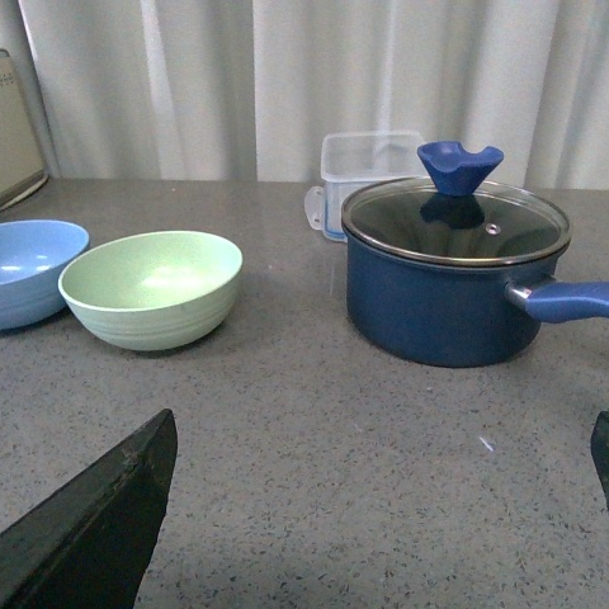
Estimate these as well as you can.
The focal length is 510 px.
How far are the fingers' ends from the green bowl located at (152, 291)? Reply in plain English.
From the end effector fingertips to the green bowl located at (152, 291) it is 38.2 cm.

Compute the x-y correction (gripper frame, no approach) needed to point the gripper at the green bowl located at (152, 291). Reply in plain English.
In gripper coordinates, pointing the fingers straight at the green bowl located at (152, 291) calls for a shift of 16.7 cm left and 13.7 cm down.

